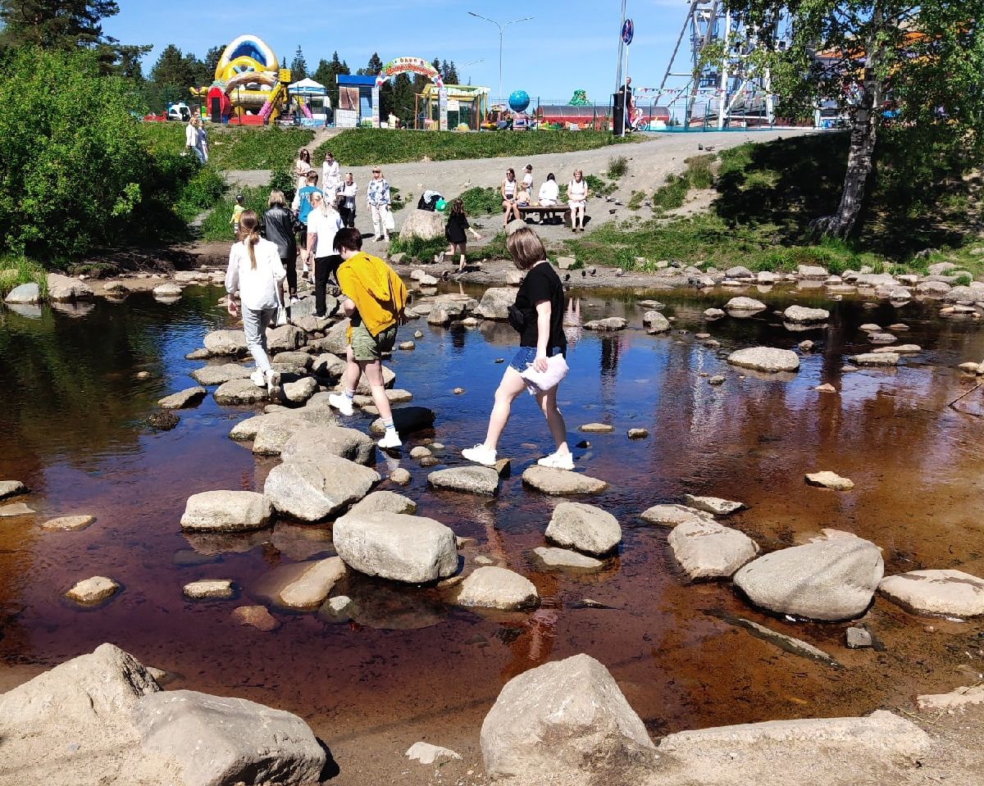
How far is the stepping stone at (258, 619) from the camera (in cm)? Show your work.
Edge pixels: (234, 609), (279, 624)
Physical size ≈ 30.6 cm
Size in pixels = √((279 - 234)² + (624 - 609)²) = 47 px
Focal length ≈ 830 px
Depth = focal length · physical size / size in pixels = 830 · 30.6 / 47 = 540.4 cm
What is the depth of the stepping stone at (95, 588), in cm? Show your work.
Edge pixels: (70, 599), (116, 582)
Physical size ≈ 33.1 cm
Size in pixels = √((116 - 70)² + (599 - 582)²) = 49 px
Depth = focal length · physical size / size in pixels = 830 · 33.1 / 49 = 560.7 cm
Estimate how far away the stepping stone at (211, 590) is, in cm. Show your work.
Edge pixels: (182, 590), (234, 588)
Physical size ≈ 34.9 cm
Size in pixels = √((234 - 182)² + (590 - 588)²) = 52 px
Depth = focal length · physical size / size in pixels = 830 · 34.9 / 52 = 557.1 cm
